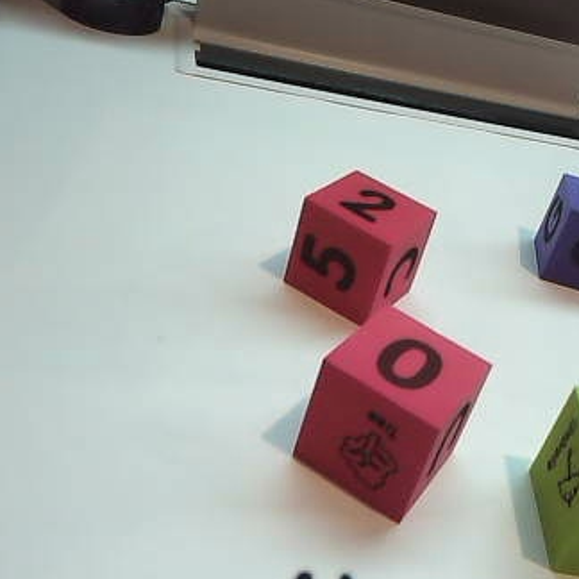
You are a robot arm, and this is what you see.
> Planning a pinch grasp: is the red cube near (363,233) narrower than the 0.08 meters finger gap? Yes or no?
Yes
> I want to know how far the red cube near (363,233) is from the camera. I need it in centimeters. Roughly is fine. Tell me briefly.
In camera coordinates, the red cube near (363,233) has a depth of 38 centimeters.
